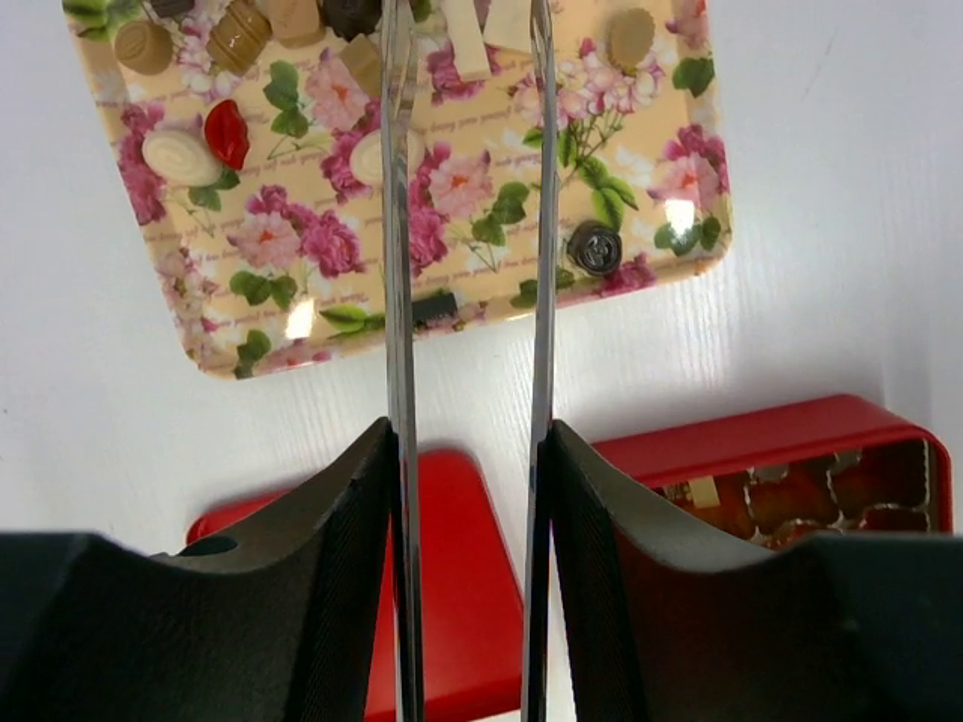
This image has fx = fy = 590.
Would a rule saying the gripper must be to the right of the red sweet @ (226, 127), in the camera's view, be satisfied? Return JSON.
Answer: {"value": "yes"}
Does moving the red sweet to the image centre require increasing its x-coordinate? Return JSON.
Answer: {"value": "yes"}
